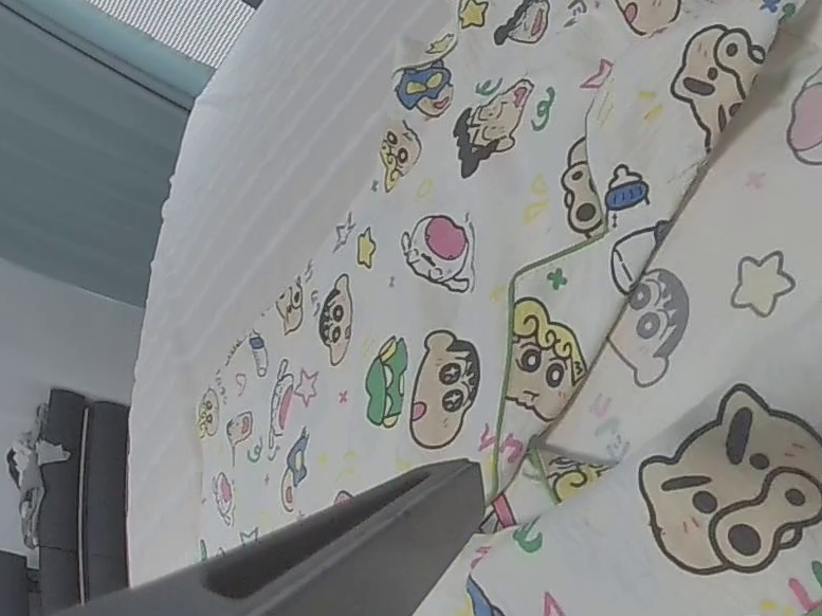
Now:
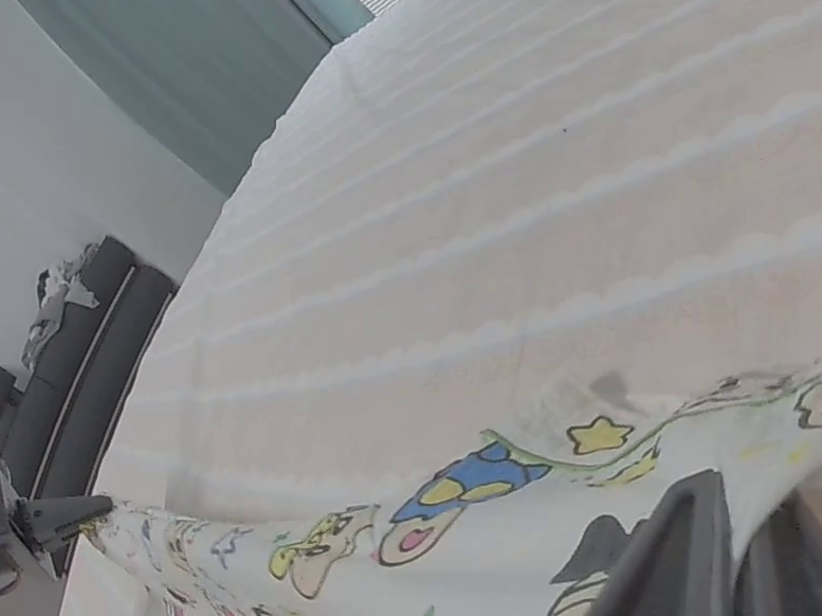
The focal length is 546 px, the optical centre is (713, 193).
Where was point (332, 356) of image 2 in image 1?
[288, 210]
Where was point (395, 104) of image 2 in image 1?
[273, 76]
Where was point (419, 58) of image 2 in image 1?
[280, 42]
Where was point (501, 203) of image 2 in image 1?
[378, 46]
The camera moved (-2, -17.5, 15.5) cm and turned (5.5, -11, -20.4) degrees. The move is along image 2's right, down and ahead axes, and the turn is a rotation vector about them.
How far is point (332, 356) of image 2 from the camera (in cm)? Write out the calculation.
Same point in image 1: (288, 210)
Lens distortion: too large to triangulate
Depth ≈ 32.6 cm
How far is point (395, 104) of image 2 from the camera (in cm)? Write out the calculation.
Same point in image 1: (273, 76)
Lens distortion: too large to triangulate
Depth ≈ 60.3 cm
